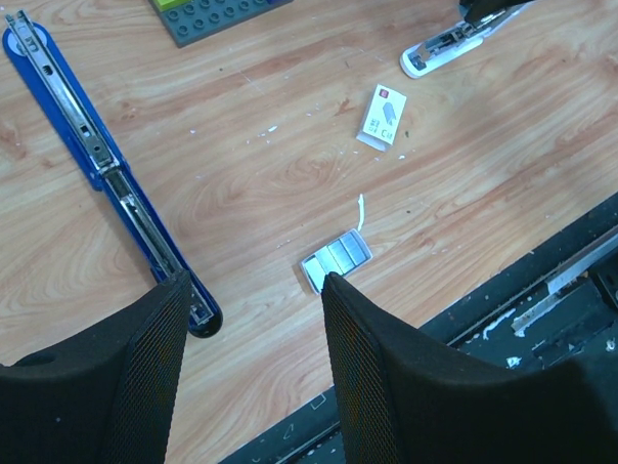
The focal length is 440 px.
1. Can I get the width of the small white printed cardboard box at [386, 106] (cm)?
I'd estimate 3 cm.
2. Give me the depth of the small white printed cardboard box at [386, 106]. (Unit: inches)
That's 16 in.
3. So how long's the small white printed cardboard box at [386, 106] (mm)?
It measures roughly 57 mm.
